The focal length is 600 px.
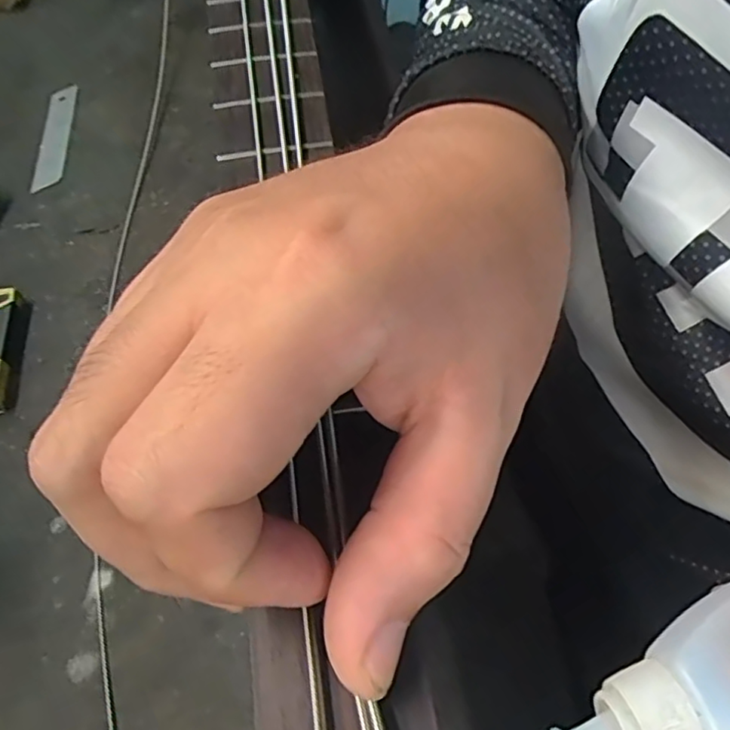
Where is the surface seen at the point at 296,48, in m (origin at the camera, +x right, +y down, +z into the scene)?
(-0.032, -0.148, 0.283)

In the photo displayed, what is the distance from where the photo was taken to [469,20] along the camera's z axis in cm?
25.9

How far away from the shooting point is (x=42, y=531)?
26.2 centimetres

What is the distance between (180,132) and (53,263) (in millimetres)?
123

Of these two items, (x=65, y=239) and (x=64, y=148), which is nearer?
(x=65, y=239)

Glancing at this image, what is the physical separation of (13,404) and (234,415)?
0.246 metres

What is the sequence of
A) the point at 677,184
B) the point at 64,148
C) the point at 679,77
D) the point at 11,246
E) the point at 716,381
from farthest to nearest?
1. the point at 64,148
2. the point at 11,246
3. the point at 716,381
4. the point at 677,184
5. the point at 679,77

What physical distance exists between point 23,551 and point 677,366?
0.290 m

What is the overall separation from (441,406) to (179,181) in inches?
12.14

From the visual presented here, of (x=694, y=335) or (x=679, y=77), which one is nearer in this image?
(x=679, y=77)

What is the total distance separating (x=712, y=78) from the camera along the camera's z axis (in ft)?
0.598

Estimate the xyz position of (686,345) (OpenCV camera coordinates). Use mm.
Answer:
(137, -9, 258)

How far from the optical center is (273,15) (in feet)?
0.976

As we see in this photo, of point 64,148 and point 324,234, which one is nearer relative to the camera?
point 324,234

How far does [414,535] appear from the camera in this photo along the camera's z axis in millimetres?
124

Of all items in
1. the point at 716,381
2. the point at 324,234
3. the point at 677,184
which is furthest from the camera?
the point at 716,381

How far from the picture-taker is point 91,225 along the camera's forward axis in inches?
14.10

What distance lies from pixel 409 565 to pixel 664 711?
0.055 metres

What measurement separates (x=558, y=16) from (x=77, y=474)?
28.3cm

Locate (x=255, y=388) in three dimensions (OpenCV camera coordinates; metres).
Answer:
(-0.019, 0.004, 0.102)

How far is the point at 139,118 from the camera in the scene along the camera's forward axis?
16.75 inches

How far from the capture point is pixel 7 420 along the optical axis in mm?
291

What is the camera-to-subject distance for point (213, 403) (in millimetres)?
100
